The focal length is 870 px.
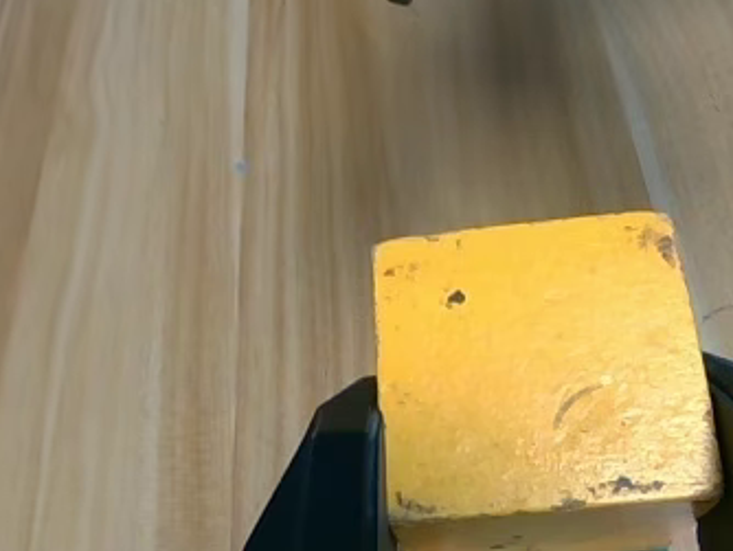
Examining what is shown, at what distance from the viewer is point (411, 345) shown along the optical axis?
0.111 meters

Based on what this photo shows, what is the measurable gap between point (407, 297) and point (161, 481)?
0.554ft

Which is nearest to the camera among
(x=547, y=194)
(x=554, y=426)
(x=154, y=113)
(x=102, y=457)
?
(x=554, y=426)

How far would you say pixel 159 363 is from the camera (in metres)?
0.283

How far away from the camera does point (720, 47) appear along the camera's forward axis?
1.051 ft

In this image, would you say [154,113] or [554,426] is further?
[154,113]

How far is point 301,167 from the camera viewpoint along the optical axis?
32.2 cm

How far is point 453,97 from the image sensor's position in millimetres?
330

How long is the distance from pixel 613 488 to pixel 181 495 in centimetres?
18.1

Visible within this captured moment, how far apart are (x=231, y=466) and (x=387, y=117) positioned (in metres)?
0.145

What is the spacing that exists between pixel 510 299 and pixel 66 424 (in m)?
0.205

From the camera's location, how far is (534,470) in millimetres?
101

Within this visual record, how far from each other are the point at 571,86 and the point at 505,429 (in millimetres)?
243

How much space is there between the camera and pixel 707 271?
0.871 feet

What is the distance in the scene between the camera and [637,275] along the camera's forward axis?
110mm

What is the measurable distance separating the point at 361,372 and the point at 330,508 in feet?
0.577

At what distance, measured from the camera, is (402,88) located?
1.104 feet

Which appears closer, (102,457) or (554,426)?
(554,426)

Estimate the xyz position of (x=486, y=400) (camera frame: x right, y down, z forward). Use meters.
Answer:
(0.015, 0.015, 0.106)

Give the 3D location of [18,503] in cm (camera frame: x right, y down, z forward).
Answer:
(-10.5, 6.9, 26.2)

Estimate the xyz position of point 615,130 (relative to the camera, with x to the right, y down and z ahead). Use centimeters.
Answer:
(8.8, -5.1, 30.6)

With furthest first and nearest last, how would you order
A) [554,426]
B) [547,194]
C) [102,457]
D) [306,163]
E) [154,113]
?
[154,113] > [306,163] > [547,194] > [102,457] > [554,426]

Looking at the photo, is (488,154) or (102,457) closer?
(102,457)
